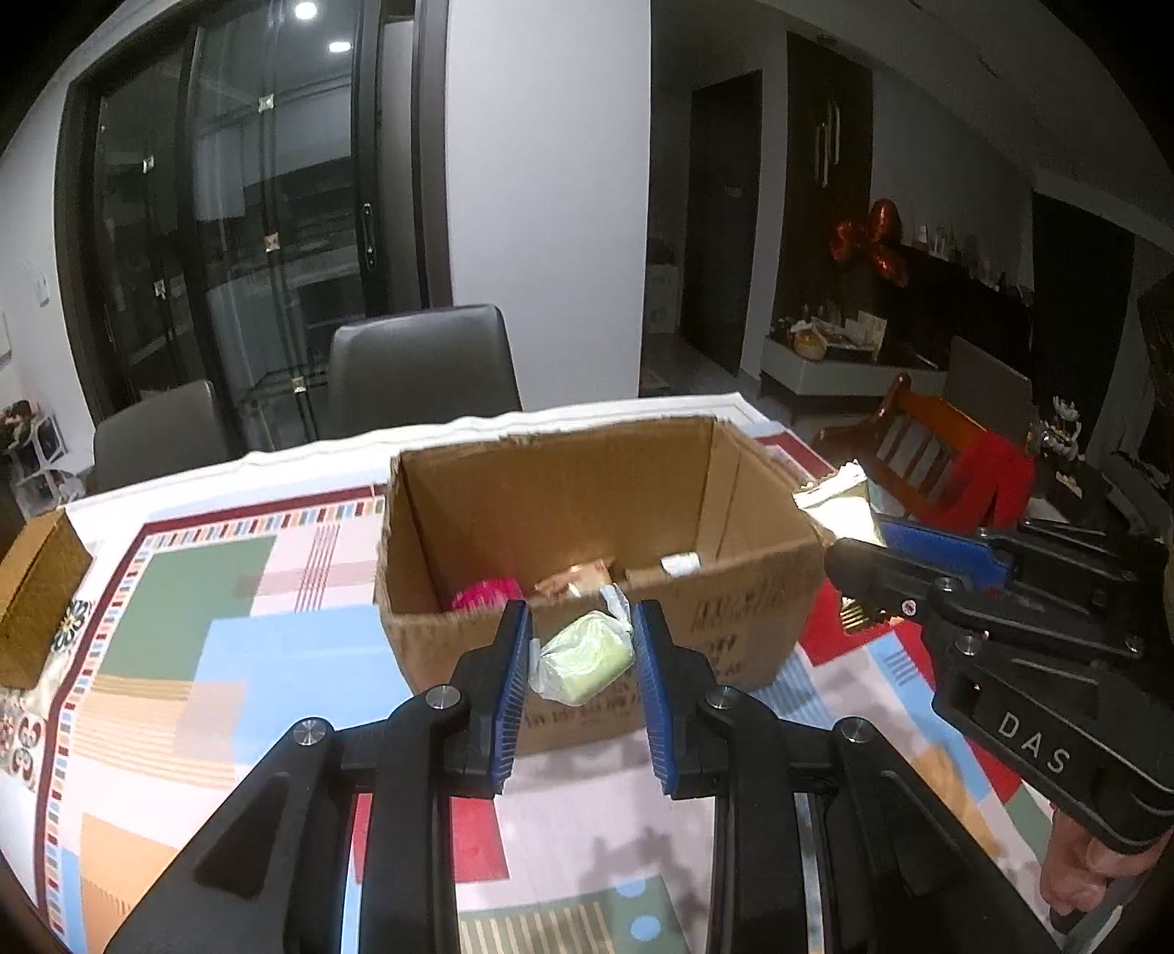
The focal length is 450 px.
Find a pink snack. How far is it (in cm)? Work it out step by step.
Pixel: (485, 593)
Edge pixels: (453, 598), (521, 590)
Apparent size = sqrt((521 - 453)^2 + (598 - 590)^2) = 68 px
Actual size ≈ 5.1 cm
Depth = focal length * actual size / apparent size = 450 * 5.1 / 68 = 33.8 cm
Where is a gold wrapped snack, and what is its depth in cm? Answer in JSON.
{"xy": [833, 500], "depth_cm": 14.1}
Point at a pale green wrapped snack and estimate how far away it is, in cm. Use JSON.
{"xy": [588, 657], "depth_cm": 11.3}
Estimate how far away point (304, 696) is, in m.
0.28
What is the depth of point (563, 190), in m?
1.07
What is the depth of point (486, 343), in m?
0.84
